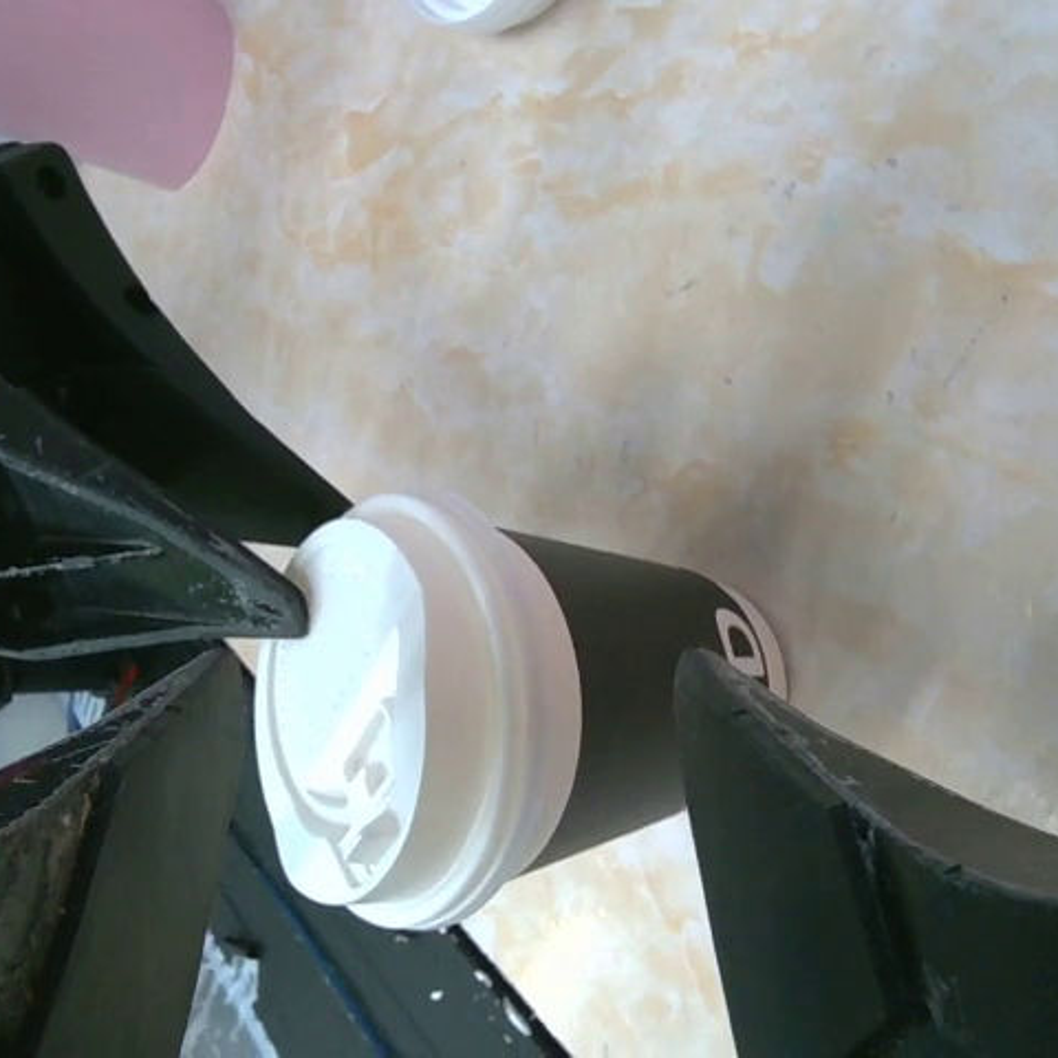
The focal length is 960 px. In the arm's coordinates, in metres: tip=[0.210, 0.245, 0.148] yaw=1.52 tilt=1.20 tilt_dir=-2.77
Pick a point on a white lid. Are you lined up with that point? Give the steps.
White lid: at (424, 695)
Spot straight below the gripper: (851, 673)
Gap right in the picture ~ -0.026 m
Gap up in the picture ~ -0.004 m
Picture right, in the arm's axes = (cos(yaw), sin(yaw)) = (cos(1.52), sin(1.52)) = (0.051, 0.999)
Picture up, in the arm's axes = (-sin(yaw), cos(yaw)) = (-0.999, 0.051)
Move = gap right * picture right + gap up * picture up = -0.026 * (0.051, 0.999) + (-0.004) * (-0.999, 0.051) = (0.003, -0.026) m
New position = tip + move = (0.210, 0.245) + (0.003, -0.026) = (0.213, 0.219) m
Distance to move = sqrt(0.003**2 + (-0.026)**2) = 0.026 m
Lined up (within 0.02 m)? 0.026 >= 0.02, so no
